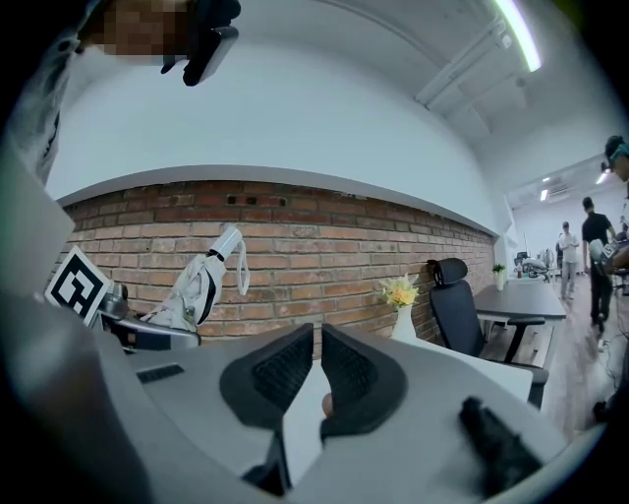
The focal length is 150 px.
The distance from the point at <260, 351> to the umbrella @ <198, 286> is 0.156 meters.
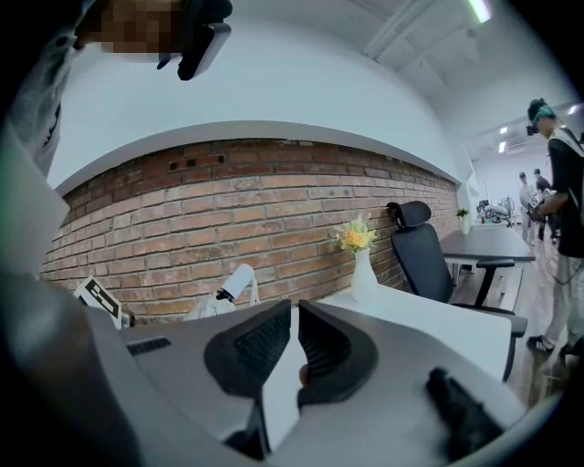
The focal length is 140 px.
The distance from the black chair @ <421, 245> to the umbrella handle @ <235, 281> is 0.860 meters.
